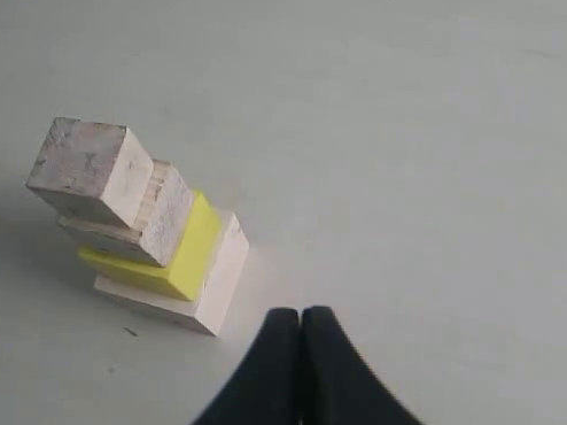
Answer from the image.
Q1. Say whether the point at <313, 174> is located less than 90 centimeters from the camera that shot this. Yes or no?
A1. Yes.

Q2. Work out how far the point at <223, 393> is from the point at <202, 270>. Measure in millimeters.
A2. Straight line: 315 millimeters.

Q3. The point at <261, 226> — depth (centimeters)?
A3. The depth is 49.4 centimeters.

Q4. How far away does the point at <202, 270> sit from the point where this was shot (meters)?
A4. The depth is 0.396 meters.

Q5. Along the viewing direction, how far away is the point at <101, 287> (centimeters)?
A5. 41.0 centimeters.

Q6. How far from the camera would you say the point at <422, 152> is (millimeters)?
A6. The depth is 506 millimeters.

